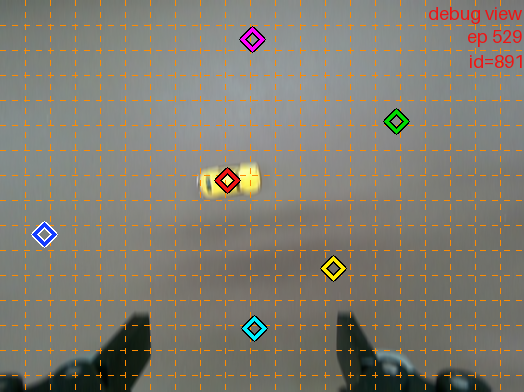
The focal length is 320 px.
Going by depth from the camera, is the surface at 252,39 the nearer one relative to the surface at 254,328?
Yes
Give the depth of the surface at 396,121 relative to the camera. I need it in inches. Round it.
Roughly 21 in
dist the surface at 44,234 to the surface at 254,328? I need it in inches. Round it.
Roughly 17 in
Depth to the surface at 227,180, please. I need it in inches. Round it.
Roughly 21 in
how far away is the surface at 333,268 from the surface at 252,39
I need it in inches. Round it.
Roughly 17 in
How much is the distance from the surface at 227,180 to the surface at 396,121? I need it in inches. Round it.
Roughly 12 in
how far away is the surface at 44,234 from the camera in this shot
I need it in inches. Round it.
Roughly 23 in
